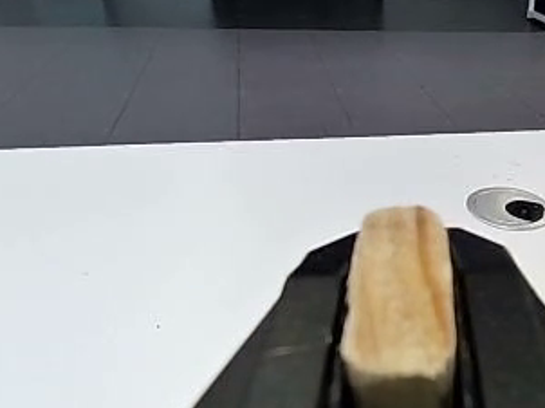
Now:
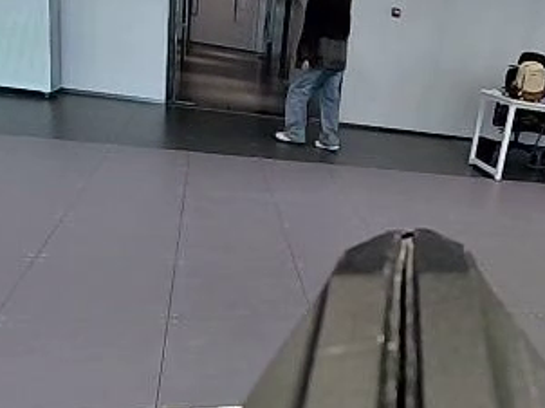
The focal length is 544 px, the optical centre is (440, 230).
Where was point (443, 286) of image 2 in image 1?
on the gripper
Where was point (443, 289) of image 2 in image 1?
on the gripper
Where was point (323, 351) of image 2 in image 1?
on the gripper
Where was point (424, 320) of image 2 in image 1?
on the gripper
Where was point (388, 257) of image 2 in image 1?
on the gripper
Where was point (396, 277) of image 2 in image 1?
on the gripper
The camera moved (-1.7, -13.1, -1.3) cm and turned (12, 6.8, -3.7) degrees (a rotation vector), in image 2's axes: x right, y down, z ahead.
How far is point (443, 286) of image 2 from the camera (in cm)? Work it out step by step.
Same point in image 1: it moves with the camera, so can't triangulate
Depth by eye ≈ 7.8 cm
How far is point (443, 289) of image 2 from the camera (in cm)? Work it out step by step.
Same point in image 1: it moves with the camera, so can't triangulate
Depth by eye ≈ 7.8 cm
